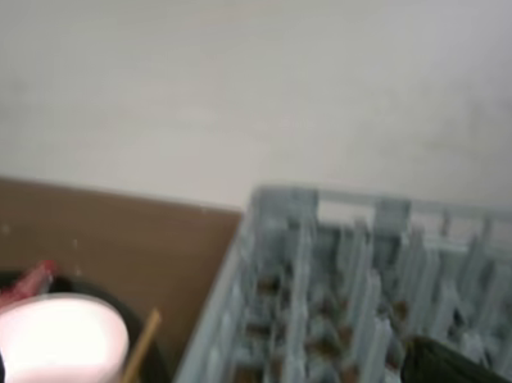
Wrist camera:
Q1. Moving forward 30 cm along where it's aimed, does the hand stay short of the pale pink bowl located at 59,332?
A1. no

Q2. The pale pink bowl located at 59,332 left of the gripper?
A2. yes

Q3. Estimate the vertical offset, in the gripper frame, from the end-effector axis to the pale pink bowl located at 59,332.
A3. down 17.1 cm

